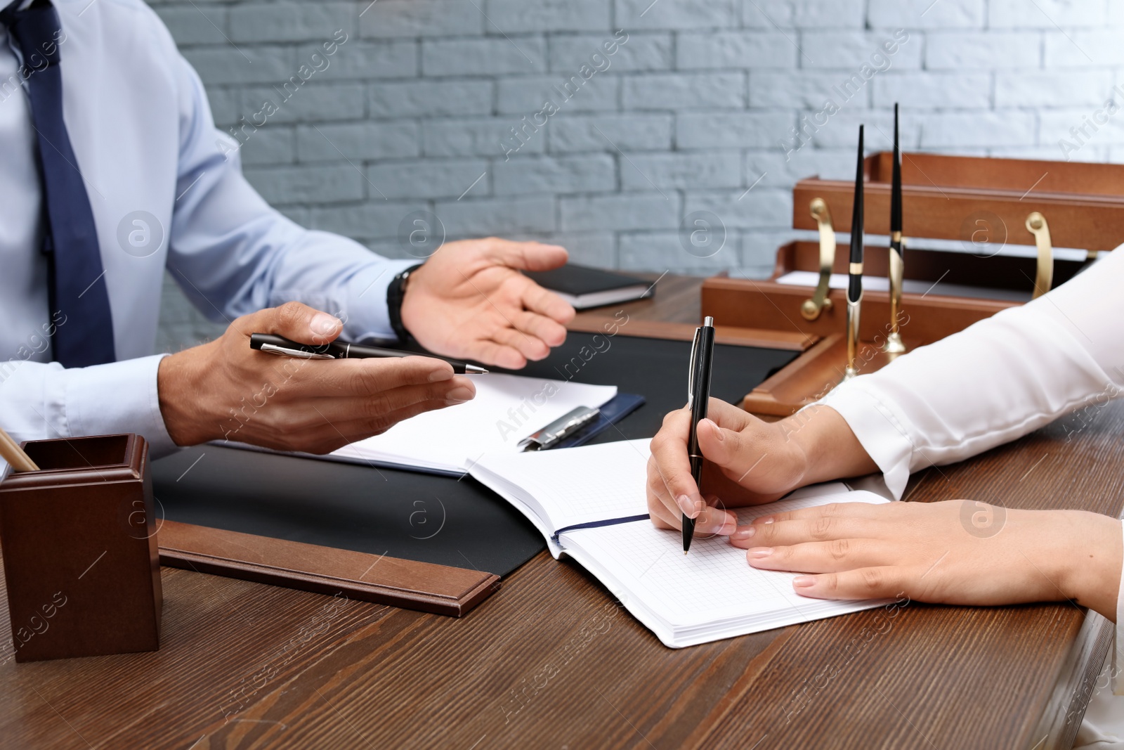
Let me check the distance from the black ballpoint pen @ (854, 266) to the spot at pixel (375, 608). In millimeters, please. 501
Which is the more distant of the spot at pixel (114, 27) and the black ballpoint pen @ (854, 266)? spot at pixel (114, 27)
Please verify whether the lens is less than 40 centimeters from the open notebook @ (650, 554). no
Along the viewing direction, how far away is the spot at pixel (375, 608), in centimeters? 84.3
